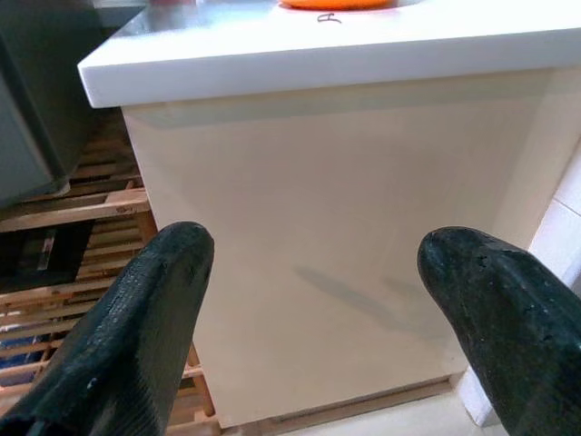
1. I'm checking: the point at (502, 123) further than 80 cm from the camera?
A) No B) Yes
A
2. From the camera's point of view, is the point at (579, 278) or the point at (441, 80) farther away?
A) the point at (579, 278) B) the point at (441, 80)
A
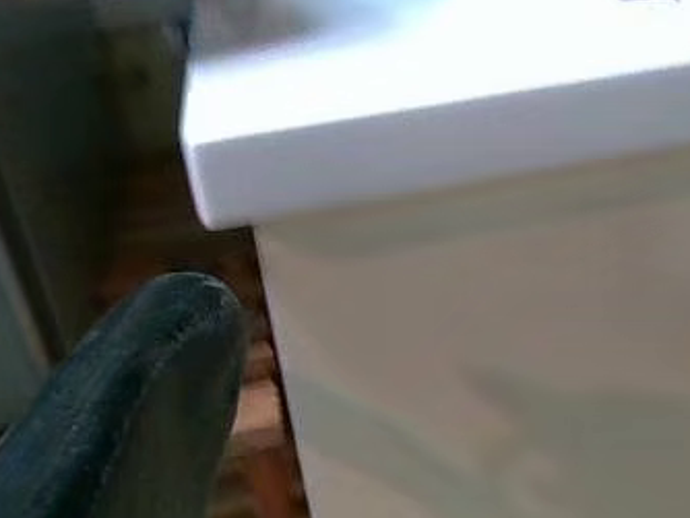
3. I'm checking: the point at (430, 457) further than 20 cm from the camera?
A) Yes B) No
A
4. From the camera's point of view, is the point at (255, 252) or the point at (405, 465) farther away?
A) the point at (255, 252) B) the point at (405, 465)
B
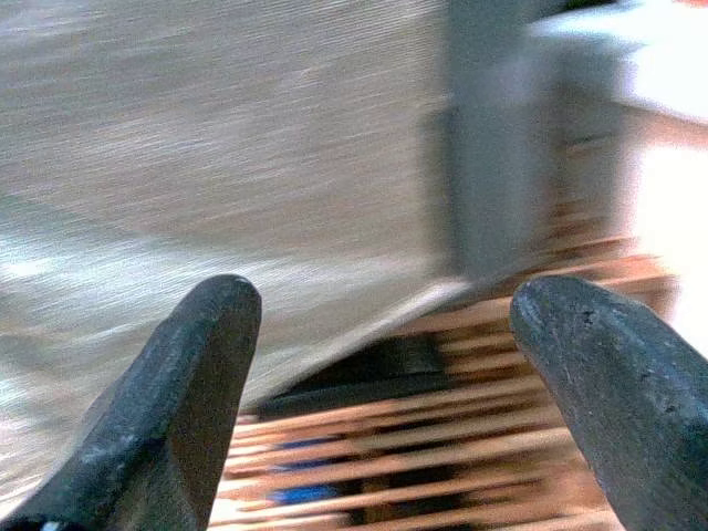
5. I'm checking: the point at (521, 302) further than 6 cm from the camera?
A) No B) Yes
B
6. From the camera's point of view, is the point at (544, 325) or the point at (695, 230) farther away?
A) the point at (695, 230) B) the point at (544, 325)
A
